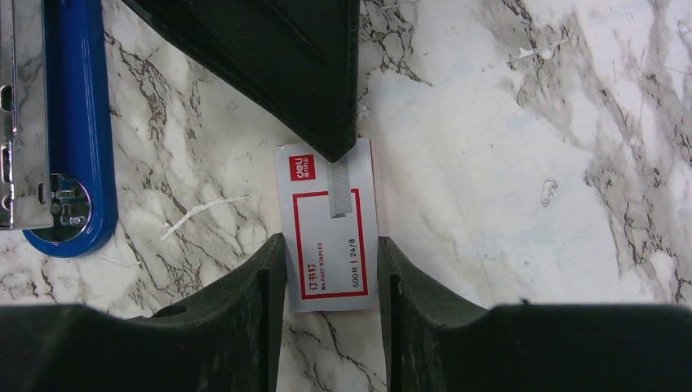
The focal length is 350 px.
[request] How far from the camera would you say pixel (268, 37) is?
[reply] approximately 10.2 centimetres
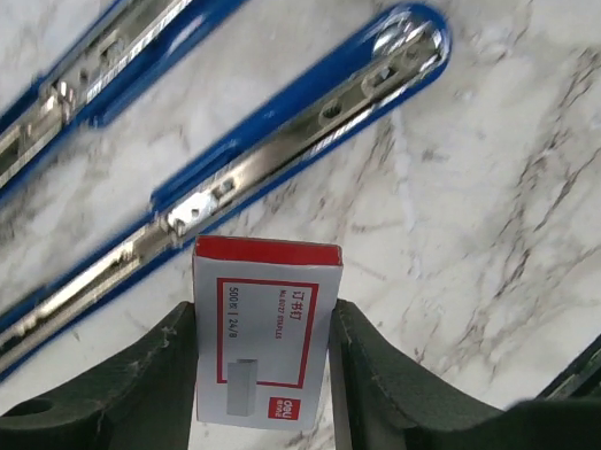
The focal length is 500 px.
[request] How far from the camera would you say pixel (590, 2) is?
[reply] approximately 21.9 centimetres
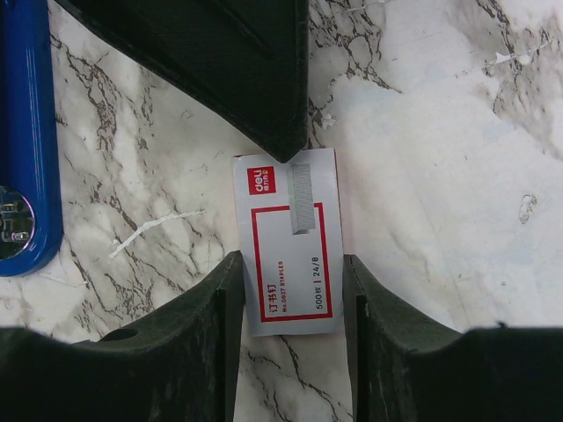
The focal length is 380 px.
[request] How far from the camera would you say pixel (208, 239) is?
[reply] approximately 15.7 centimetres
